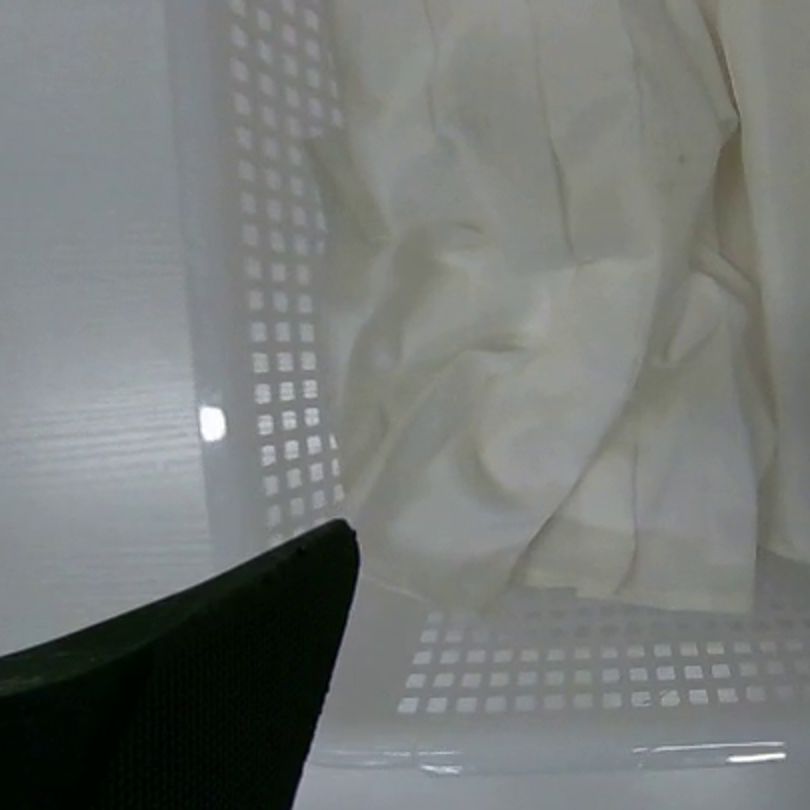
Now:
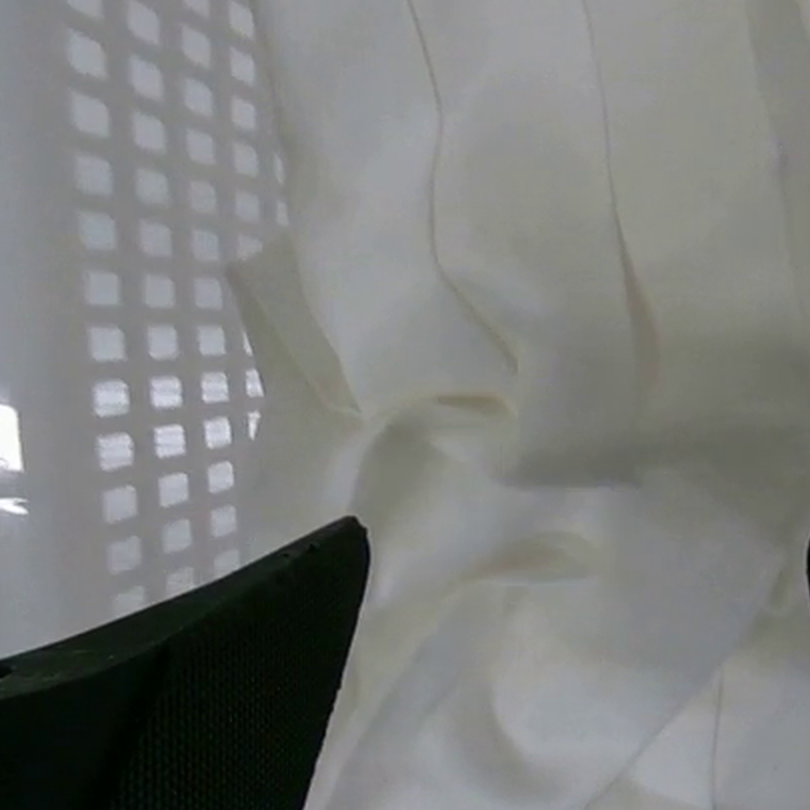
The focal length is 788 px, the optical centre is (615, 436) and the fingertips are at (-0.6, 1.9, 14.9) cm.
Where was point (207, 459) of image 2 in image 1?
[295, 260]
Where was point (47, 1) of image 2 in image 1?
out of view
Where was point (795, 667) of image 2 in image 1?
[683, 417]
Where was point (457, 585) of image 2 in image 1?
[451, 354]
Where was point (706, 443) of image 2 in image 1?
[602, 244]
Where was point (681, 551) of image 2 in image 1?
[593, 331]
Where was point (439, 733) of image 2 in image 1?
[443, 462]
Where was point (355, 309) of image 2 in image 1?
[387, 165]
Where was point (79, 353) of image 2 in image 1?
[233, 173]
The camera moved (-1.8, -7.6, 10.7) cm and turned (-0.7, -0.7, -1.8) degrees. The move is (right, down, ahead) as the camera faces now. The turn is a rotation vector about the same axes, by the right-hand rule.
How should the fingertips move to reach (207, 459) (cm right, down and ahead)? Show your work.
Same point in image 1: (295, 260)
Lens distortion: small
Without the rotation = (295, 260) rotated by (0.7, 0.7, 1.8) degrees = (311, 241)
Shift in y = 241 - 459 = -218 px
Pixels from centre = 241 - 436 = -195 px
Depth = (focal length · move down - pixels from centre · move ahead) / shift = (788 · (-7.6) - (-195) · 10.7) / (-218) = (-5988.8 - (-2086.5)) / (-218) = -3902.3 / (-218) = 17.9 cm
Right of the camera = (x - centre x) · depth / focal length = (207 - 615) · 17.9 / 788 = -9.3 cm
Down from the camera = (y - centre y) · depth / focal length = (459 - 436) · 17.9 / 788 = 0.5 cm
From the fingertips = (right, down, depth) - fingertips = (-9.3, 0.5, 17.9) - (-0.6, 1.9, 14.9) = (-8.7, -1.4, 3.0) cm
Is that point where the fingertips would close? no
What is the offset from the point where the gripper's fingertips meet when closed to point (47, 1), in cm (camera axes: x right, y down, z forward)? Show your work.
Same point in image 1: out of view, so can't triangulate
Depth ≈ 13.3 cm
Right of the camera = (x - centre x) · depth / focal length = (47 - 615) · 13.3 / 788 = -9.6 cm
Down from the camera = (y - centre y) · depth / focal length = (1 - 436) · 13.3 / 788 = -7.3 cm
From the fingertips = (right, down, depth) - fingertips = (-9.6, -7.3, 13.3) - (-0.6, 1.9, 14.9) = (-9.0, -9.2, -1.6) cm
Is that point where the fingertips would close? no
